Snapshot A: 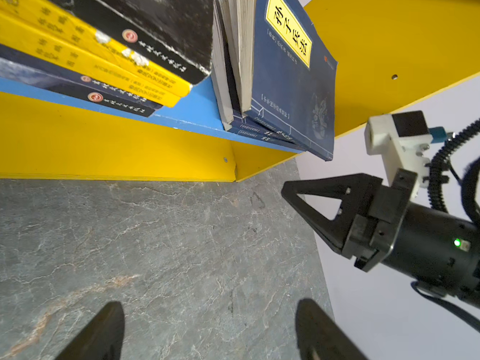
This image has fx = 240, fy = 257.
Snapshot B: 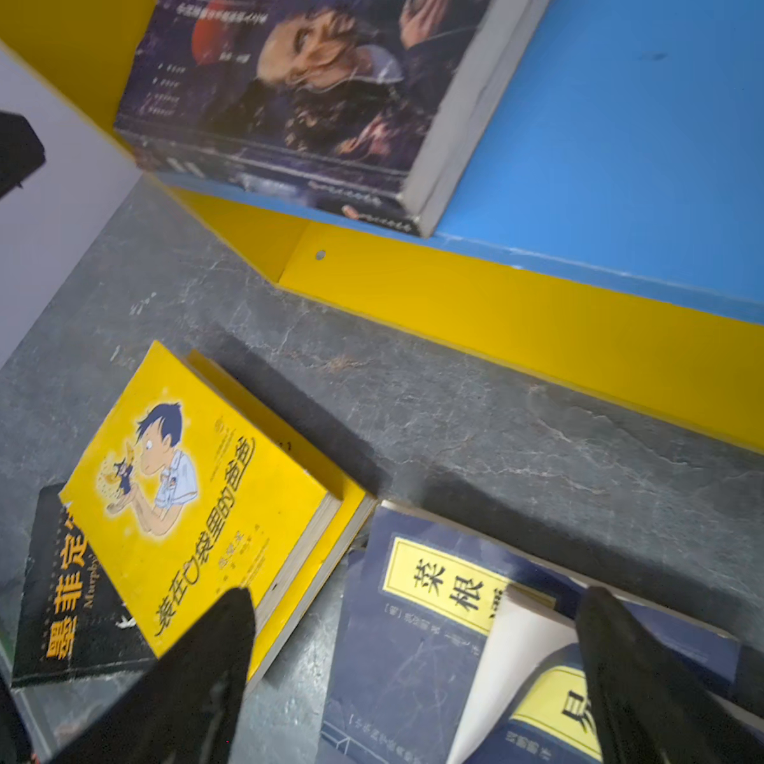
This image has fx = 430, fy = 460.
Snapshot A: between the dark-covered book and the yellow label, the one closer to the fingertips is the dark-covered book.
